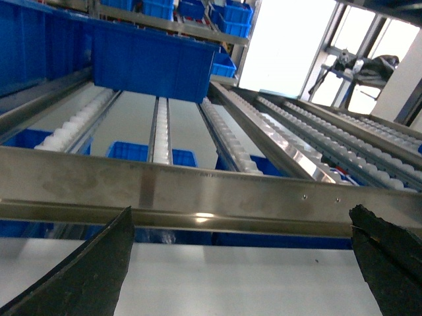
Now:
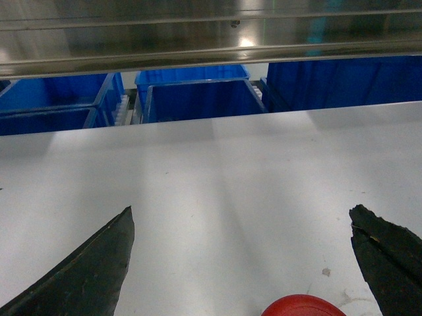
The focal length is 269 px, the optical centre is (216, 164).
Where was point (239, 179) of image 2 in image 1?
[143, 294]
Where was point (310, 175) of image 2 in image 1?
[188, 296]
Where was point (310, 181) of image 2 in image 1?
[186, 301]
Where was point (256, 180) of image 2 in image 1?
[154, 296]
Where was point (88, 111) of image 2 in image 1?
hidden
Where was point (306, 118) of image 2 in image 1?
[200, 252]
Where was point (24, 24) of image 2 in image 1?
[39, 198]
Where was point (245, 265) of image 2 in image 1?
out of view
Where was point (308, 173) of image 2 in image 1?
[187, 295]
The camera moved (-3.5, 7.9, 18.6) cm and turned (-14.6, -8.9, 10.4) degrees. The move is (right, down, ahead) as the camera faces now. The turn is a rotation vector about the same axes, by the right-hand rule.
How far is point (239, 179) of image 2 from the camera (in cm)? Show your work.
In image 1: (143, 294)
Lens distortion: small
With the camera's turn undone = (143, 294) rotated by (14.6, 8.9, -10.4) degrees = (207, 222)
Parallax in y = 222 - 179 = 43 px
Pixels from centre = 222 - 164 = 58 px
Depth = (focal length * move down - pixels from centre * move ahead) / parallax = (269 * 7.9 - 58 * 18.6) / 43 = (2125.1 - 1078.8) / 43 = 1046.3 / 43 = 24.3 cm
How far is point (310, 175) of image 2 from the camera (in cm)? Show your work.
In image 1: (188, 296)
Lens distortion: small
With the camera's turn undone = (188, 296) rotated by (14.6, 8.9, -10.4) degrees = (247, 218)
Parallax in x = 247 - 310 = -63 px
Pixels from centre = 247 - 216 = 31 px
Depth = (focal length * move right - pixels from centre * move ahead) / parallax = (269 * (-3.5) - 31 * 18.6) / (-63) = (-941.5 - 576.6) / (-63) = -1518.1 / (-63) = 24.1 cm
